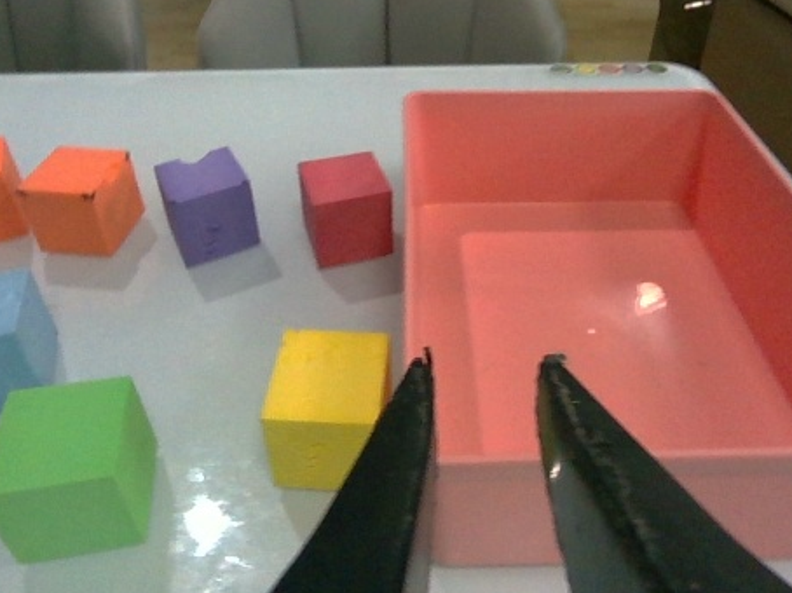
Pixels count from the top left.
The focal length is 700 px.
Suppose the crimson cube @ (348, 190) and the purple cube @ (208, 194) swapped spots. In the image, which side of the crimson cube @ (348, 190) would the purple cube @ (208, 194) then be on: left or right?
Right

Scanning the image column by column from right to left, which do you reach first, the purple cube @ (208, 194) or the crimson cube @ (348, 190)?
The crimson cube

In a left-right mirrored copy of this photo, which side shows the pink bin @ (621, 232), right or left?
Left

